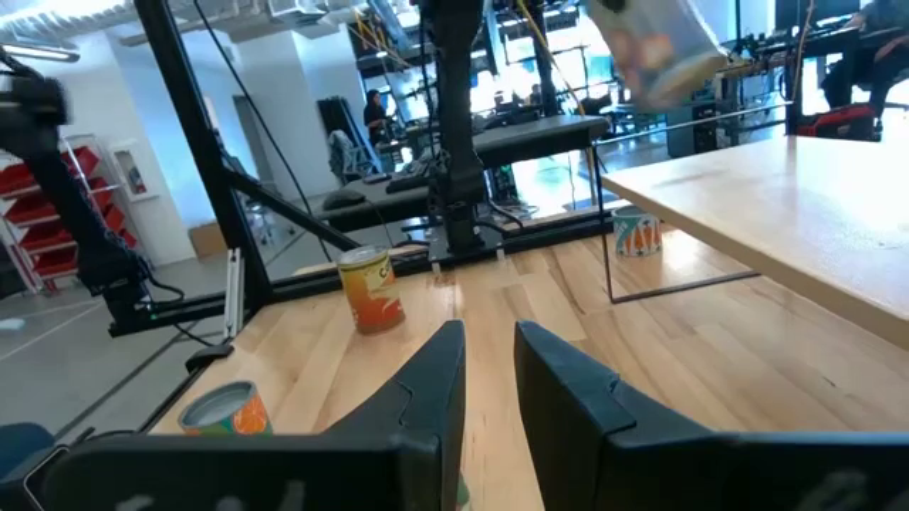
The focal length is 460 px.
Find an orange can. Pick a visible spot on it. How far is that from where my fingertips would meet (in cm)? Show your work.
Where the fingertips would meet: pixel (495, 336), depth ~ 10.9 cm
Orange can: pixel (372, 290), depth ~ 56.9 cm
Forward = object depth - fingertip depth = 56.9 - 10.9 = 46.0 cm
Right of the fingertips ~ -10.6 cm
Down from the fingertips ~ 2.1 cm
Total distance = sqrt(forward**2 + right**2 + down**2) = sqrt(46.0**2 + (-10.6)**2 + 2.1**2) = 47.3 cm
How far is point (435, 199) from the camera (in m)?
0.748
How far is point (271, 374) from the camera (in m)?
0.548
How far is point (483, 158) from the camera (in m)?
1.144
